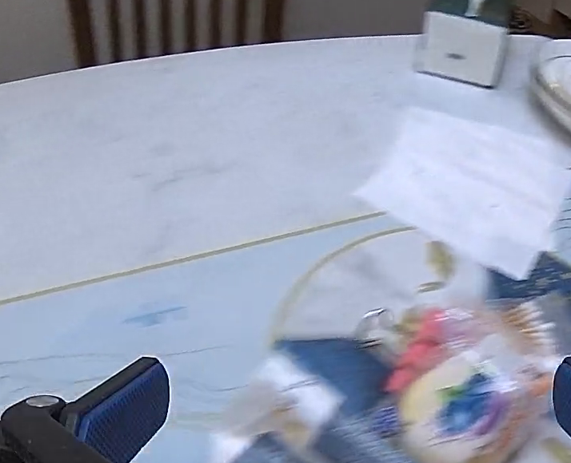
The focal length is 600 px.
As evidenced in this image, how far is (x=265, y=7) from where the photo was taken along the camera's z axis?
3.863 ft

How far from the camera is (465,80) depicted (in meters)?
0.611

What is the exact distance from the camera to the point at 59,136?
50.8cm

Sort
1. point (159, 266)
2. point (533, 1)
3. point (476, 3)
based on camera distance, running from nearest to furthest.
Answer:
1. point (159, 266)
2. point (476, 3)
3. point (533, 1)

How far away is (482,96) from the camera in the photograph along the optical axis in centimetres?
59.1

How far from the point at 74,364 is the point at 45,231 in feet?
0.409

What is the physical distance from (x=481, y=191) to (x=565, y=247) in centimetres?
8.3

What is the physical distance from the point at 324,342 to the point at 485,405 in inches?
4.61

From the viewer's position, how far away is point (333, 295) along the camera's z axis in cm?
38.2

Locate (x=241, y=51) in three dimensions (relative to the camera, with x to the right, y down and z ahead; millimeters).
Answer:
(-51, -198, 644)

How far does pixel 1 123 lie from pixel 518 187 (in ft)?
1.560

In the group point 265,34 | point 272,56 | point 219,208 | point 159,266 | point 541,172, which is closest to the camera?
point 159,266

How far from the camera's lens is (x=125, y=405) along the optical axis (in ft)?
0.388

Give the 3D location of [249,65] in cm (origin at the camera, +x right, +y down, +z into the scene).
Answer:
(-4.0, -17.4, 61.6)

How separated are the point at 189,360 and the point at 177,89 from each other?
318 mm

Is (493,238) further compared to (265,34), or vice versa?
(265,34)

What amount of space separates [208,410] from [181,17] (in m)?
1.089

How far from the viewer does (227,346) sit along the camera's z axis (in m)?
0.349

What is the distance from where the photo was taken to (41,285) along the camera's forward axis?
1.240ft

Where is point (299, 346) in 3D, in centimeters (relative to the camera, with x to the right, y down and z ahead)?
(0.8, 6.8, 35.0)

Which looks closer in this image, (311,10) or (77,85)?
(77,85)

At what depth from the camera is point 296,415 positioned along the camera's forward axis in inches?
9.32

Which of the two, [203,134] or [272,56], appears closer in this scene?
[203,134]
